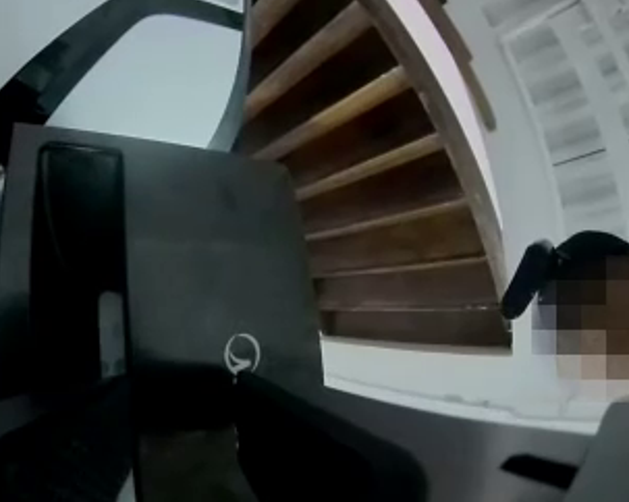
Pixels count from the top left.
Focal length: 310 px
**Point to a wooden staircase, then give the depth in m.**
(372, 92), 1.28 m

**what is distance of the surface at (135, 123) to the camera
Report lengths in m.**
0.39 m.

**Q: distance between the surface at (414, 241) and the surface at (457, 140)? Report lengths in m.**
0.57 m.

